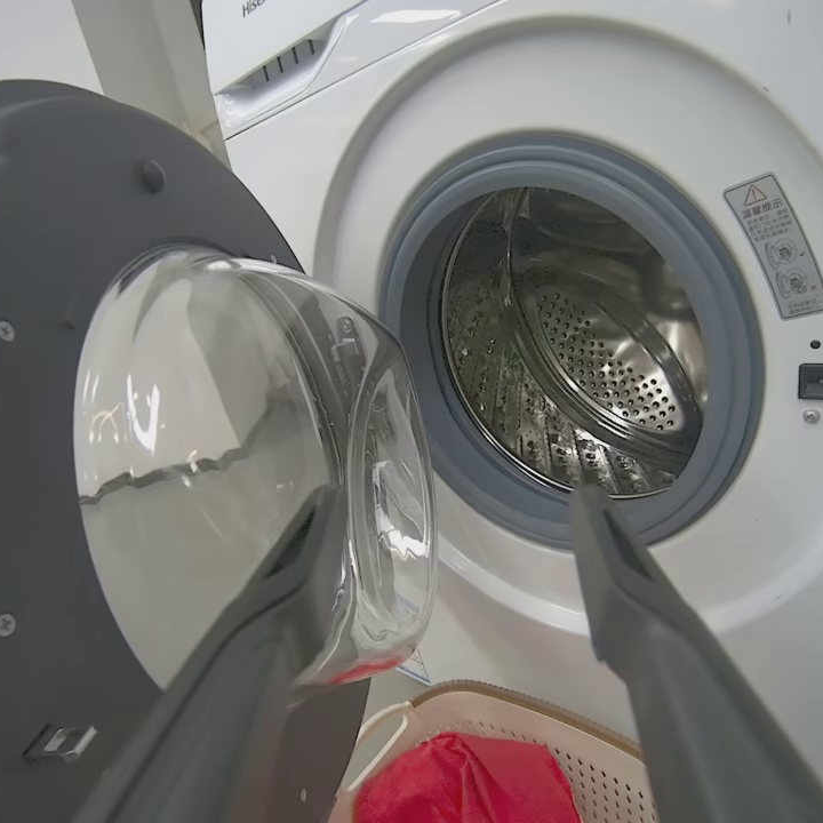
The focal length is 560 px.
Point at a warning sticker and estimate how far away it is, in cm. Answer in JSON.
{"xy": [758, 204], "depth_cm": 29.9}
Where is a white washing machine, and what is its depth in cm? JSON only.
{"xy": [687, 215], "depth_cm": 32.7}
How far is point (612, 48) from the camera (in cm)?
30.9
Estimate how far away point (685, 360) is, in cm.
68.1
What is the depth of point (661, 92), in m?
0.30
